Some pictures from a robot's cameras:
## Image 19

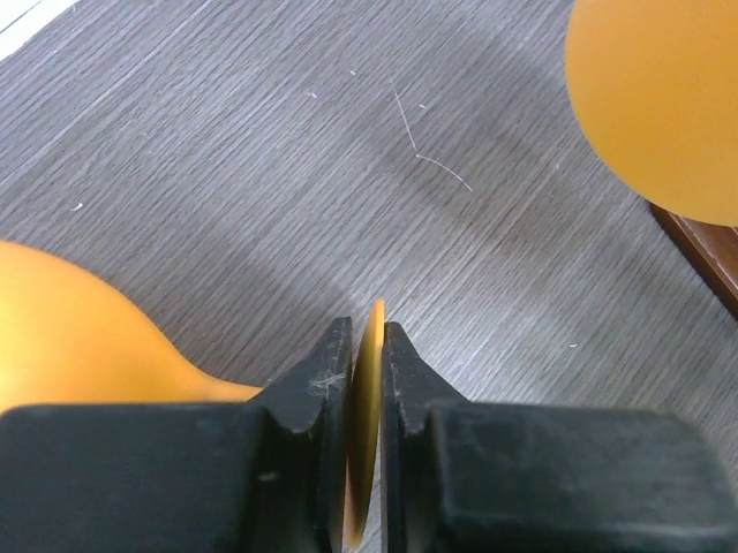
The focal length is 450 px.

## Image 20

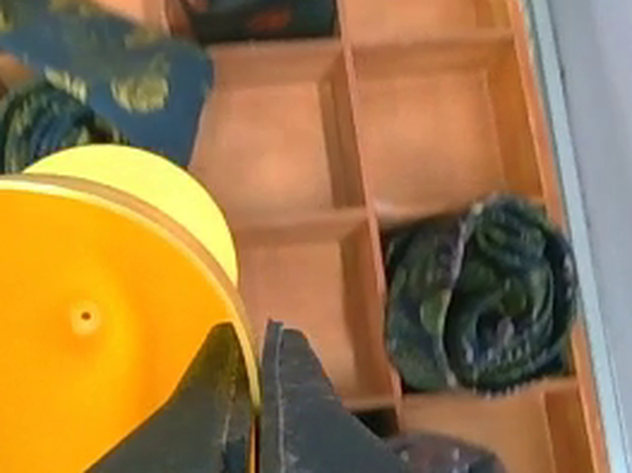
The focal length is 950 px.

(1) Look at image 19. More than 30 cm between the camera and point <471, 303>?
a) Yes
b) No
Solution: b) No
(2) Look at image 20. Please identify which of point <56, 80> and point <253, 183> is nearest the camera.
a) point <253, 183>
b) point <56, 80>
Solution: b) point <56, 80>
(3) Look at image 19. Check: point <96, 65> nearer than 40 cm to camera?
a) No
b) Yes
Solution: b) Yes
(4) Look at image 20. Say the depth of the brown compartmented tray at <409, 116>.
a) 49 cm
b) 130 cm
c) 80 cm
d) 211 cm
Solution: a) 49 cm
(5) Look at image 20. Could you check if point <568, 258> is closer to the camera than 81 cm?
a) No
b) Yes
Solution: b) Yes
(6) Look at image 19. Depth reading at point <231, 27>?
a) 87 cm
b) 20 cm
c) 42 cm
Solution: b) 20 cm
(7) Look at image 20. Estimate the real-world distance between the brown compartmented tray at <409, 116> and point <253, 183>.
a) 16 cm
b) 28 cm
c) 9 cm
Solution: c) 9 cm
